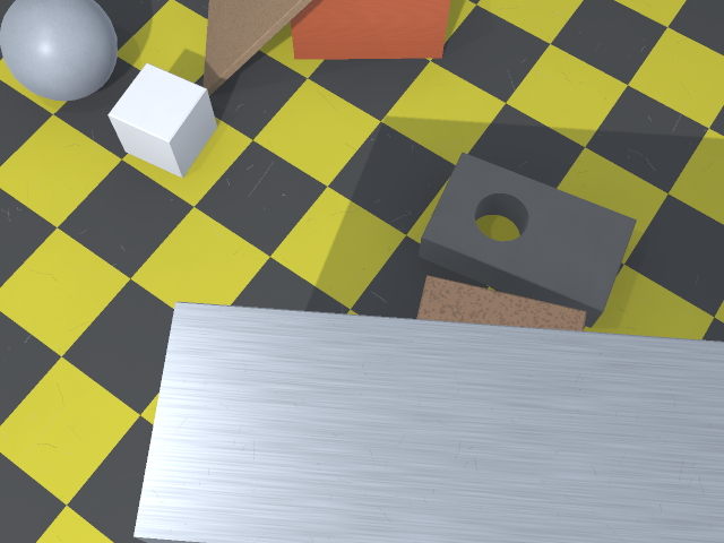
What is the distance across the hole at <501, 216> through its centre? 2.6 cm
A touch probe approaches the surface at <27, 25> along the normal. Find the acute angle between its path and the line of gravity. 23 deg
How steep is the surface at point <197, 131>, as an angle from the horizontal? 90 deg
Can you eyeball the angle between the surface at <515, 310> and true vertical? 90 deg
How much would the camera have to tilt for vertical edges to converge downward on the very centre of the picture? 24 deg
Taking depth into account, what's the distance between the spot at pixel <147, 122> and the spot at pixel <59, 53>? 5.5 cm
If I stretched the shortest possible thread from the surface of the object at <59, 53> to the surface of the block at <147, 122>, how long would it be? 2.1 cm
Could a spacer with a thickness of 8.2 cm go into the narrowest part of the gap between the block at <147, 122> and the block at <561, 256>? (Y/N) Y
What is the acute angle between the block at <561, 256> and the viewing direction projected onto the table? 66 deg
